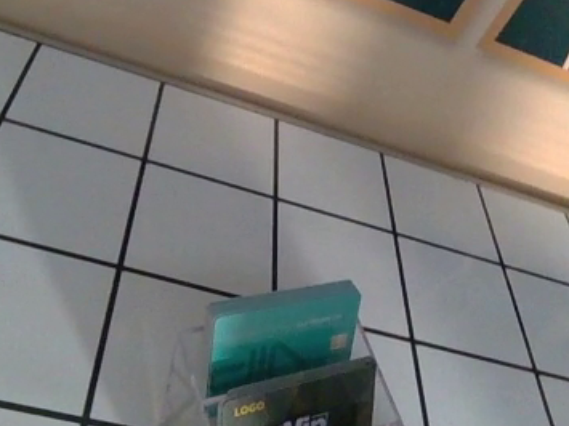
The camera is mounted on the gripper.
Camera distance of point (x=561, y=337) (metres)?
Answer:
0.491 m
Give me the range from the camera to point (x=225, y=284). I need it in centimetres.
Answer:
39.7 cm
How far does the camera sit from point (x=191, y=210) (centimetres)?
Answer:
43.1 cm
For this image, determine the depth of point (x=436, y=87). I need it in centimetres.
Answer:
57.0 cm
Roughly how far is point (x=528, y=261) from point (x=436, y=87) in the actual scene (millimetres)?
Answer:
170 mm
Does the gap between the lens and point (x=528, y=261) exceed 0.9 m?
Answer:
Nope
